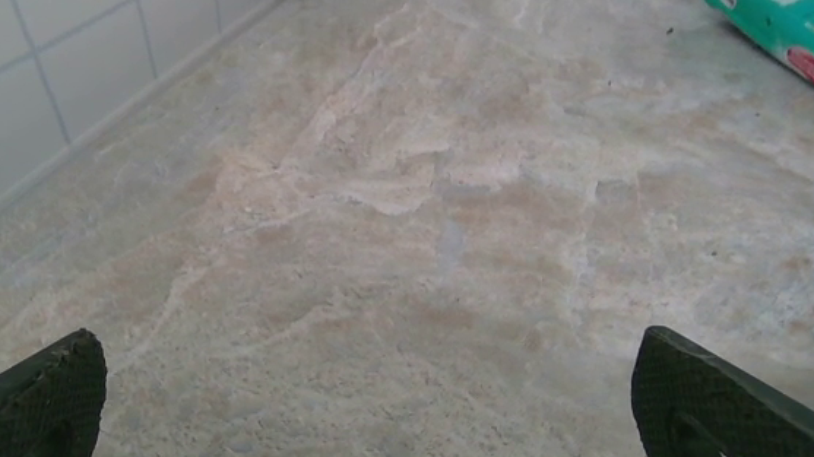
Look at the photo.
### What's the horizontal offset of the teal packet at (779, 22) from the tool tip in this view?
Looks like 252 mm to the right.

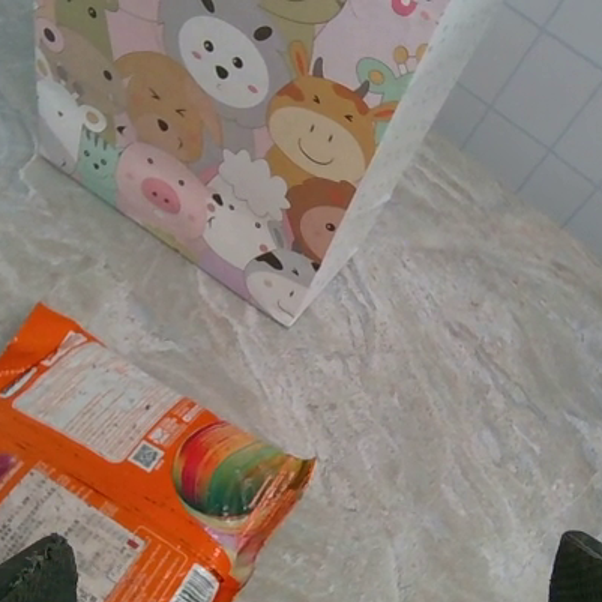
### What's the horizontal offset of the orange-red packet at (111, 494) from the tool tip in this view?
Looks like 85 mm to the left.

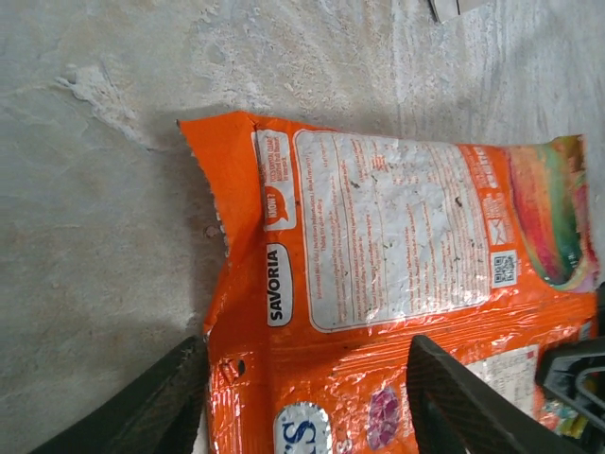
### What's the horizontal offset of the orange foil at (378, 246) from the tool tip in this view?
Looks like 20 mm to the right.

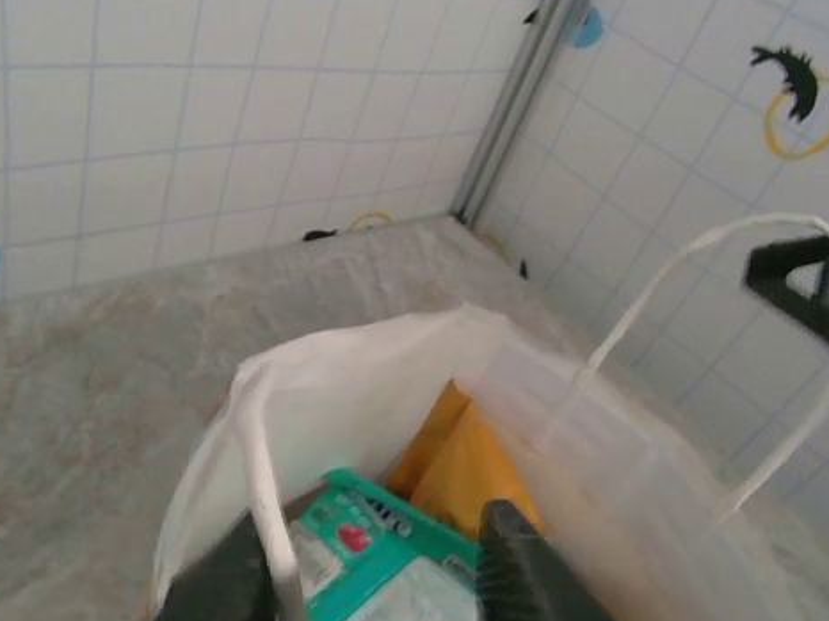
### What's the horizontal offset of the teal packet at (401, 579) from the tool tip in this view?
Looks like 10 mm to the right.

